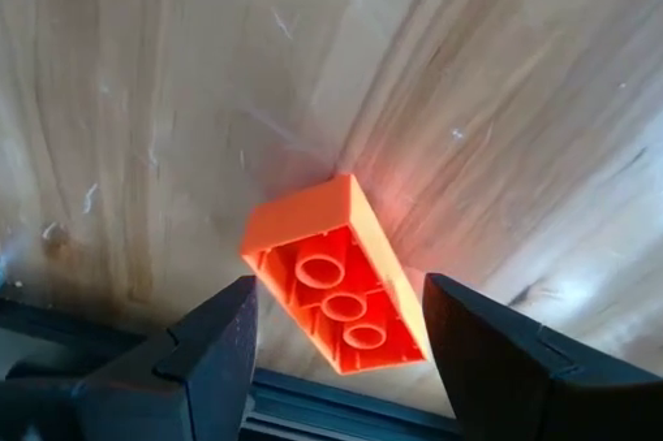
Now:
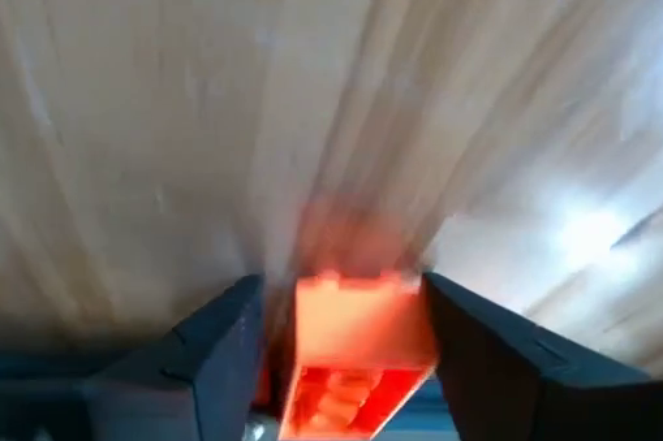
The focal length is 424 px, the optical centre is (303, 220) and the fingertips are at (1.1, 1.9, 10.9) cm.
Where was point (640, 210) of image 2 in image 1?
[522, 282]
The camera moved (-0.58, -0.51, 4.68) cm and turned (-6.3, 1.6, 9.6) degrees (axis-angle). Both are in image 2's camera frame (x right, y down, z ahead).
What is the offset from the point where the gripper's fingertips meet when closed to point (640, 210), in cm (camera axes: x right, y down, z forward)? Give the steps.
Same point in image 1: (522, 282)
Lens distortion: small
Corrected for the turn = (522, 282) rotated by (6.3, -1.6, -9.6) degrees = (509, 199)
Disparity in x = 509 - 640 = -131 px
Pixels from centre = 509 - 303 = 206 px
Depth = (focal length * move right - pixels from centre * move ahead) / disparity = (424 * (-0.58) - 206 * 4.68) / (-131) = (-245.92 - 964.08) / (-131) = -1210 / (-131) = 9.2 cm
Right of the camera = (x - centre x) * depth / focal length = (640 - 303) * 9.2 / 424 = 7.3 cm
Down from the camera = (y - centre y) * depth / focal length = (210 - 220) * 9.2 / 424 = -0.2 cm
From the fingertips = (right, down, depth) - fingertips = (7.3, -0.2, 9.2) - (1.1, 1.9, 10.9) = (6.2, -2.1, -1.7) cm
Between the fingers? no
